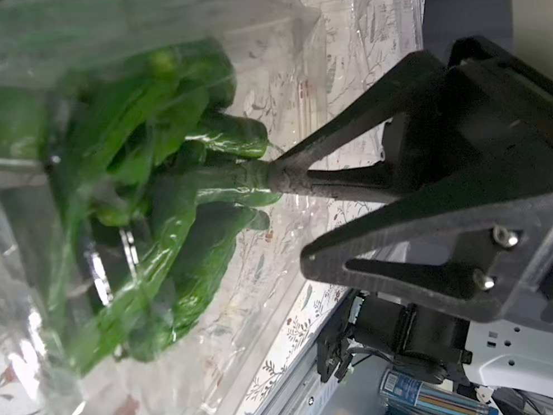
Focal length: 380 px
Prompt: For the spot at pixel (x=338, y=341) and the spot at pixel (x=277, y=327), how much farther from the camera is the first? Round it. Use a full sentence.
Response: The extra depth of the spot at pixel (x=338, y=341) over the spot at pixel (x=277, y=327) is 12 cm.

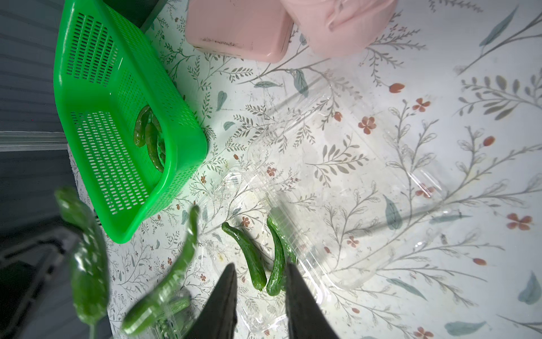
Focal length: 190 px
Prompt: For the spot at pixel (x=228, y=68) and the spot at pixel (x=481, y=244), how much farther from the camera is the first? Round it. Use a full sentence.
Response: The extra depth of the spot at pixel (x=228, y=68) over the spot at pixel (x=481, y=244) is 12 cm.

